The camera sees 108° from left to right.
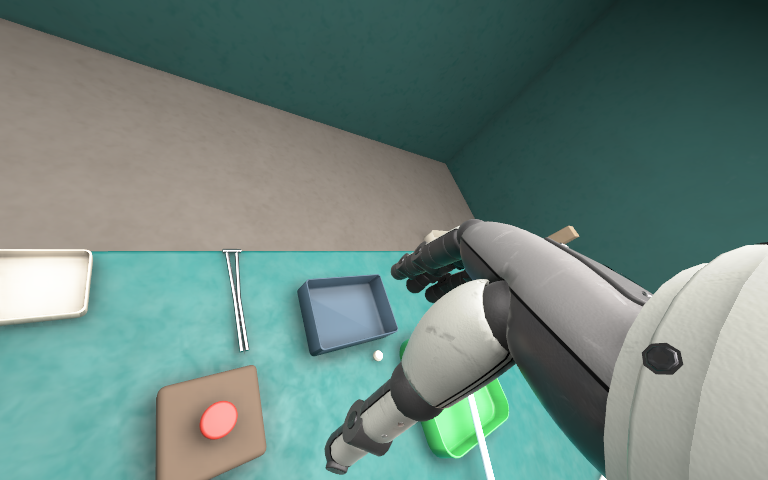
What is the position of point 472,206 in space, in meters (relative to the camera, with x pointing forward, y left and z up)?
(3.239, -1.017, 0.385)

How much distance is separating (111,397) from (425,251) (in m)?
0.554

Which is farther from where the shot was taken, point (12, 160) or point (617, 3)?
point (617, 3)

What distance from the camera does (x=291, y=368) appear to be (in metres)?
0.580

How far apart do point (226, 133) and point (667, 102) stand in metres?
3.075

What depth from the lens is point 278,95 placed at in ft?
6.828

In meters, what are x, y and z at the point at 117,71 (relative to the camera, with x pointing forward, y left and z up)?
(1.537, 1.454, 0.919)

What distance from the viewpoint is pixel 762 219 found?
172.2 cm

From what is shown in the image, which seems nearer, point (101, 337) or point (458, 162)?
point (101, 337)

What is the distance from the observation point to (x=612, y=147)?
7.490 feet

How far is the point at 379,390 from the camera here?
9.7 centimetres

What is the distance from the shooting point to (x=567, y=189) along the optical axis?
8.260 ft

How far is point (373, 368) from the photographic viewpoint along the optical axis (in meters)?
0.688

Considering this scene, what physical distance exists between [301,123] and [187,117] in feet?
2.643

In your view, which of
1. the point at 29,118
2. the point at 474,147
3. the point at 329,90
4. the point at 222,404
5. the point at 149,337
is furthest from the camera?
the point at 474,147

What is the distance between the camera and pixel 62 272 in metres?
0.453

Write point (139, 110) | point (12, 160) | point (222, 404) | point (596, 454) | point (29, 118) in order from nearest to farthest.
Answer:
point (596, 454), point (222, 404), point (12, 160), point (29, 118), point (139, 110)

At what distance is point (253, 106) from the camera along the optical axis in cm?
202.6

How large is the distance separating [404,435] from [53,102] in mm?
1973

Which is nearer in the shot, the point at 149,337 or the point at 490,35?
the point at 149,337

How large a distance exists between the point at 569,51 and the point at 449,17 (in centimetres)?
133.3

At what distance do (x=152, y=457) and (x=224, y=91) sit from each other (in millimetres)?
2164

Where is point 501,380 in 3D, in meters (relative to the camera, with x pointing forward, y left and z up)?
(0.936, -0.390, -0.467)
